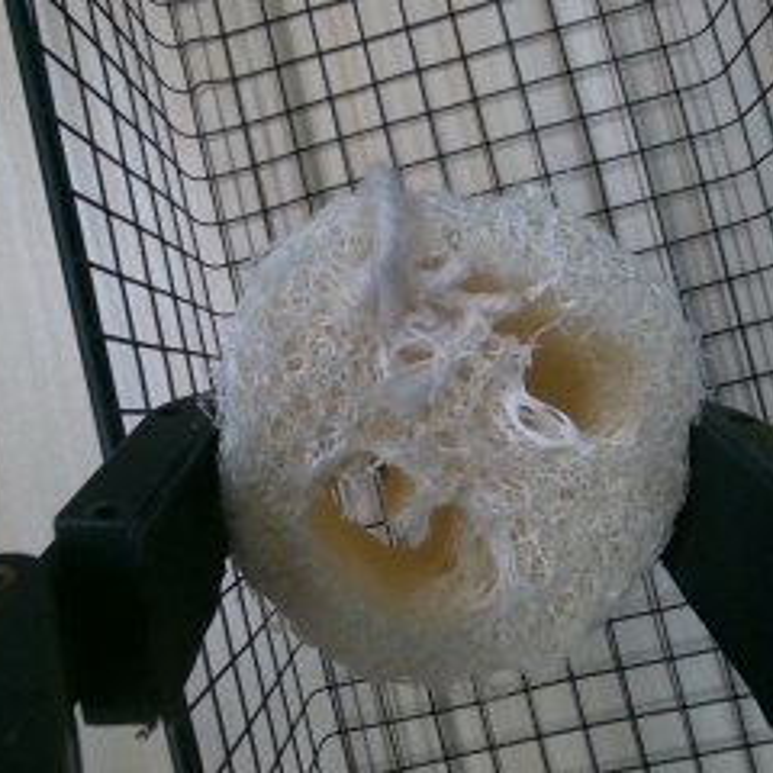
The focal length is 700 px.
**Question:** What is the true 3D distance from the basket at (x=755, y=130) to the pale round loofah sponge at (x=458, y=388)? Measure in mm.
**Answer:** 159 mm

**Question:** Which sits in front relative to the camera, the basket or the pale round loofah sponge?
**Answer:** the pale round loofah sponge

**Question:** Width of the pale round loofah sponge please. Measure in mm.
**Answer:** 51 mm

